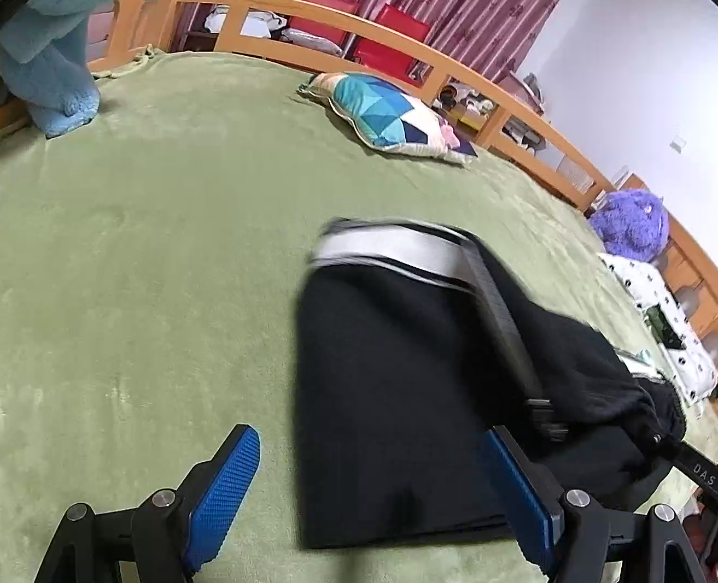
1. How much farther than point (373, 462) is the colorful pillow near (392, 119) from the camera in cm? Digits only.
40.8
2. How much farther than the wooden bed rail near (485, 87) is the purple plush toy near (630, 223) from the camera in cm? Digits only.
15.2
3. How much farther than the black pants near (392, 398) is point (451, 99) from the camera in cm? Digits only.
152.0
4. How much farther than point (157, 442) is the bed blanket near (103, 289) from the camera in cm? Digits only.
4.9
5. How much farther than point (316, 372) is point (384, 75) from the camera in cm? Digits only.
69.1
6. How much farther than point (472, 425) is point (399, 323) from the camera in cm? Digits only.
4.1
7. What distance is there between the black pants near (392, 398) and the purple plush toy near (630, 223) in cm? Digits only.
149.1
